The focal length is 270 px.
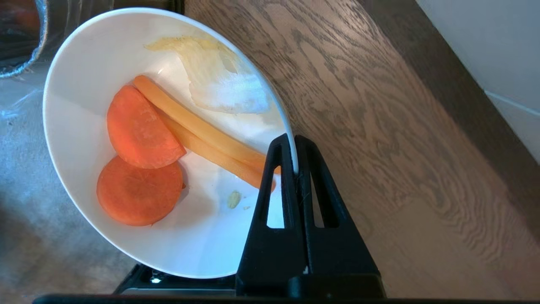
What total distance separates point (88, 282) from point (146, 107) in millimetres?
1090

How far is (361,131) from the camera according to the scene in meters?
0.601

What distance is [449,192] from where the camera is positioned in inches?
25.44

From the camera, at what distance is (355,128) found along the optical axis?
59.9 cm

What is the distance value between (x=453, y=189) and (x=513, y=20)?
0.510 m

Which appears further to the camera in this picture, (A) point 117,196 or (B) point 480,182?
(B) point 480,182

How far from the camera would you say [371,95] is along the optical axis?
56.4 cm

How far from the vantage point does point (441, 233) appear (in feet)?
2.296

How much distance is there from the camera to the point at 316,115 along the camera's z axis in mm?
595

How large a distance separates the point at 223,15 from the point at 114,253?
784 millimetres

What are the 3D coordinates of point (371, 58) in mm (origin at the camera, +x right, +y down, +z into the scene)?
(195, -189, 533)

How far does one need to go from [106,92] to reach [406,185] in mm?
663

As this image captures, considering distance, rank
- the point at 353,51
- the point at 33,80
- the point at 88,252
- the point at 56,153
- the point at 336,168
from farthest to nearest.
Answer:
the point at 88,252 → the point at 336,168 → the point at 353,51 → the point at 33,80 → the point at 56,153

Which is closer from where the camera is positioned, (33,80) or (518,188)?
(33,80)

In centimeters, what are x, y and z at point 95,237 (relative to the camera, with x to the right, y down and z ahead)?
(-54.8, 26.1, 83.0)

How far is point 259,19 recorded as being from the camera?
20.61 inches

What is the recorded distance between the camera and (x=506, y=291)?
76.5cm
